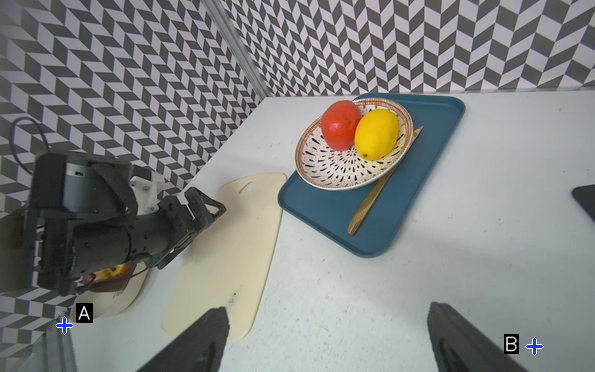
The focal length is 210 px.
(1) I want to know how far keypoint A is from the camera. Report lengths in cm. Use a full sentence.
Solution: Measured from the camera, keypoint A is 42.2 centimeters away.
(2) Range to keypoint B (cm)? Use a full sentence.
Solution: The camera is separated from keypoint B by 17.5 centimeters.
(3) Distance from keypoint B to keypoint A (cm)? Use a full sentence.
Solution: The distance separating keypoint A and keypoint B is roughly 73.2 centimeters.
